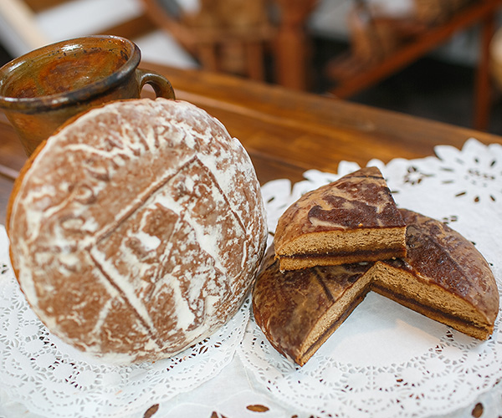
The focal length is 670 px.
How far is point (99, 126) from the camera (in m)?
0.391
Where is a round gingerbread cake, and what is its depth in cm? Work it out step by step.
Location: (137, 229)
Edges: (67, 342), (207, 114)
Size in the image = √((207 − 67)² + (342 − 114)²) = 268 px
True size ≈ 16.2 cm
Distance = focal length × true size / size in the image = 670 × 16.2 / 268 = 40.5 cm
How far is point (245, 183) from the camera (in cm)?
45.2
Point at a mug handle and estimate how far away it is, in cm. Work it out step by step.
Location: (156, 83)
Edges: (136, 71), (175, 95)
Size in the image = √((175 − 136)² + (95 − 71)²) = 46 px
True size ≈ 3.1 cm
Distance = focal length × true size / size in the image = 670 × 3.1 / 46 = 45.2 cm
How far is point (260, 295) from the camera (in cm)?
46.6
